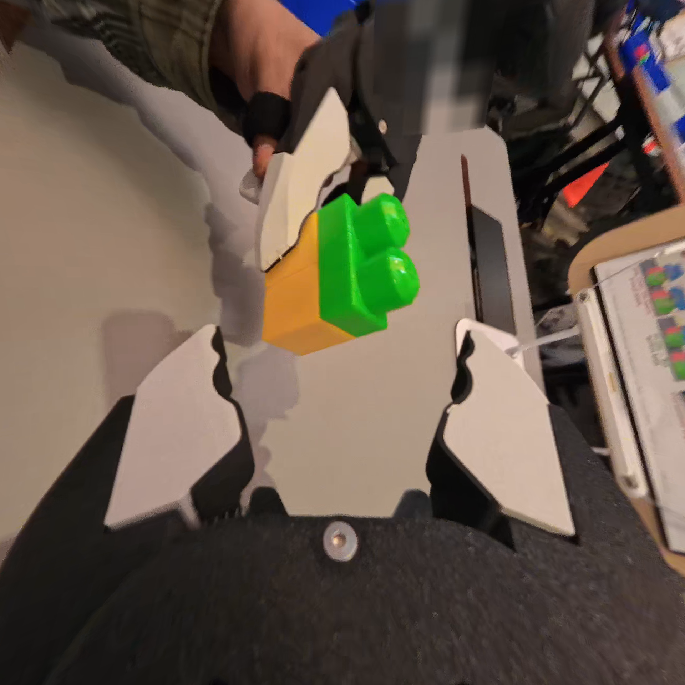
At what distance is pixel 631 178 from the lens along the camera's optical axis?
80.17 inches

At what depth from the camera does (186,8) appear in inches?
6.63

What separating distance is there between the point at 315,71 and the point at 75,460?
0.557 ft

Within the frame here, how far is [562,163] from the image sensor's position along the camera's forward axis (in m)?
2.083

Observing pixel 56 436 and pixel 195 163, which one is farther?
pixel 195 163

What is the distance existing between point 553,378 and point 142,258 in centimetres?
116.1

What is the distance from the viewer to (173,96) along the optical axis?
30.3 cm

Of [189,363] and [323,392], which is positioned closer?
[189,363]

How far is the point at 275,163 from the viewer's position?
13.8 centimetres

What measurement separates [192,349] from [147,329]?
7.04 inches

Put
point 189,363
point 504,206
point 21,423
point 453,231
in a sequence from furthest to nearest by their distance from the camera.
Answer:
point 504,206 → point 453,231 → point 21,423 → point 189,363

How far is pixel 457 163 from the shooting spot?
22.46 inches

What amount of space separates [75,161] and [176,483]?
0.323 metres

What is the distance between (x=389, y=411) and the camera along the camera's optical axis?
13.59 inches

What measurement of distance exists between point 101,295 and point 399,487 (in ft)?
1.121

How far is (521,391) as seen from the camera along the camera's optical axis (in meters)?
0.087

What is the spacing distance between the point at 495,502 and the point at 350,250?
106 millimetres

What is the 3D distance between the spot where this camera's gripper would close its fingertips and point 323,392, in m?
0.178

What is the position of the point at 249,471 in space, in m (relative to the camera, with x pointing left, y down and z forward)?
(0.025, 0.035, 0.078)

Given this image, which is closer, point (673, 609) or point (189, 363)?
point (673, 609)

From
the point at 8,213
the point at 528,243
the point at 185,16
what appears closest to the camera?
the point at 185,16

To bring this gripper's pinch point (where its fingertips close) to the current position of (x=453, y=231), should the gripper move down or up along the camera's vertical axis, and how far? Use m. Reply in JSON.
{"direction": "up", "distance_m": 0.187}

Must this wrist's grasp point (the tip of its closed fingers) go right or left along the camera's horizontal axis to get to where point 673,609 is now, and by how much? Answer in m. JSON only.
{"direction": "right", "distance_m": 0.052}

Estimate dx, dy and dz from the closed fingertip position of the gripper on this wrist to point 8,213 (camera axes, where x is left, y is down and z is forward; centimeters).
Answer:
(25.0, -8.7, 7.1)

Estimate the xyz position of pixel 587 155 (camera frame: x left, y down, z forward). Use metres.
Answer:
(-2.746, -2.099, 3.217)

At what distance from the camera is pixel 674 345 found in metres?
0.273

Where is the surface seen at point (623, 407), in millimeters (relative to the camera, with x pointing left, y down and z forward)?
(-284, 66, 291)
